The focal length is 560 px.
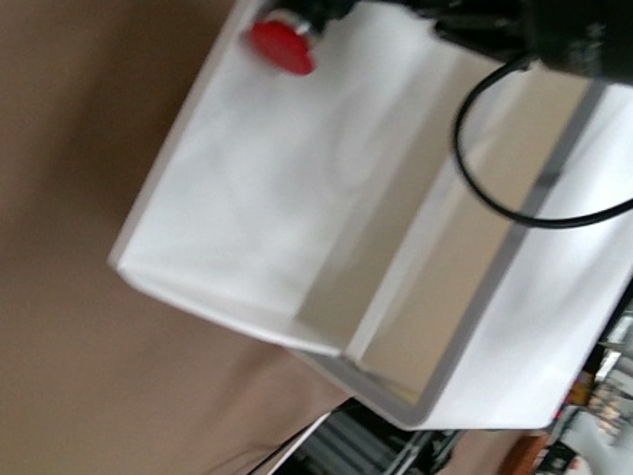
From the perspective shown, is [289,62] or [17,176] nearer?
[289,62]

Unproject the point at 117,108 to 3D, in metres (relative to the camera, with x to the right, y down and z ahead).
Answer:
(-0.148, -0.095, 0.431)

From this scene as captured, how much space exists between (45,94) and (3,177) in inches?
2.50

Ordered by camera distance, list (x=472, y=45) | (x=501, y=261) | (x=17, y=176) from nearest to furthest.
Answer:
(x=472, y=45) → (x=501, y=261) → (x=17, y=176)

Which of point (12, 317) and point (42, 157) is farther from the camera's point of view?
point (12, 317)

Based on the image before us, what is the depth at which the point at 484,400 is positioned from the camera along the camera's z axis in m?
0.385

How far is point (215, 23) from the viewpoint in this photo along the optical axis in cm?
46.1

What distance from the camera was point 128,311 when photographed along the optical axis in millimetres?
509

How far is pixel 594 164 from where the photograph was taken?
0.355m

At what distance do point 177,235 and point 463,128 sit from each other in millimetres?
196

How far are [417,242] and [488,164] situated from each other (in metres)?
0.069

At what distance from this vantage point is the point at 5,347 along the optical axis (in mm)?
437

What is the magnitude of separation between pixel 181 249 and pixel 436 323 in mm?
161

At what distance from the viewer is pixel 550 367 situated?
1.601 feet

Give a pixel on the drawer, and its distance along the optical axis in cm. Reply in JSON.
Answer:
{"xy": [269, 202], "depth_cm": 36.8}

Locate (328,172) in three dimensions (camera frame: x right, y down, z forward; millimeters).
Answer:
(9, -45, 395)

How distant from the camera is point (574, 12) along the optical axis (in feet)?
0.732

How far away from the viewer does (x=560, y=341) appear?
1.580 ft
